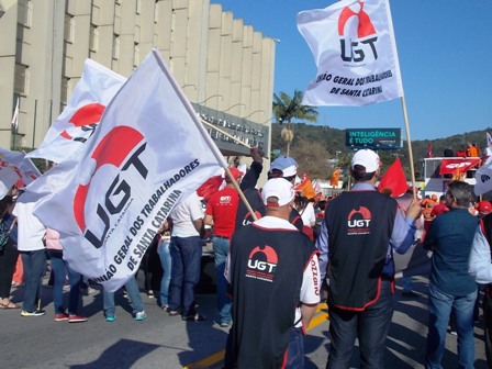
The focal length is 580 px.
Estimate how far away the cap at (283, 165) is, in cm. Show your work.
Opposite edges: (270, 166), (297, 166)
Real span across the view ≈ 19.2 cm
Apparent span = 297 - 270 = 27 px
Depth = focal length · real span / apparent span = 580 · 19.2 / 27 = 412.4 cm
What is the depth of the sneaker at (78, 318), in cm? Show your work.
Opposite edges: (67, 319), (87, 318)
Real span across the view ≈ 23.3 cm
Apparent span = √((87 - 67)² + (319 - 318)²) = 20 px
Depth = focal length · real span / apparent span = 580 · 23.3 / 20 = 675.7 cm
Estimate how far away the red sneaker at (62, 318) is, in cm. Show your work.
Opposite edges: (54, 317), (68, 317)
Real span across the view ≈ 16.9 cm
Apparent span = 68 - 54 = 14 px
Depth = focal length · real span / apparent span = 580 · 16.9 / 14 = 700.1 cm
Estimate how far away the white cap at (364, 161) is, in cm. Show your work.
Opposite edges: (350, 160), (379, 160)
Real span across the view ≈ 18.8 cm
Apparent span = 379 - 350 = 29 px
Depth = focal length · real span / apparent span = 580 · 18.8 / 29 = 376.0 cm
